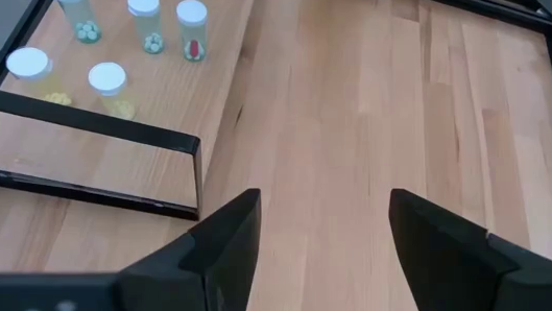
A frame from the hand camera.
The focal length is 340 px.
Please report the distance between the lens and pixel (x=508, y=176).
It's about 43.5 centimeters away.
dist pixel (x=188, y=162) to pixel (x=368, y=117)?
Around 23.7 centimeters, point to point.
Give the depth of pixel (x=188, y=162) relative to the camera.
It's roughly 32.2 centimeters from the lens.
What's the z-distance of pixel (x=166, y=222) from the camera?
Depth: 34.2 centimeters.
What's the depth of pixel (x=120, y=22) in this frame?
The camera is 36.6 centimeters from pixel (x=120, y=22).
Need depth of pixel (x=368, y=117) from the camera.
About 43.3 centimeters from the camera.
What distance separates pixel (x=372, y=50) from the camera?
Depth: 47.8 centimeters.
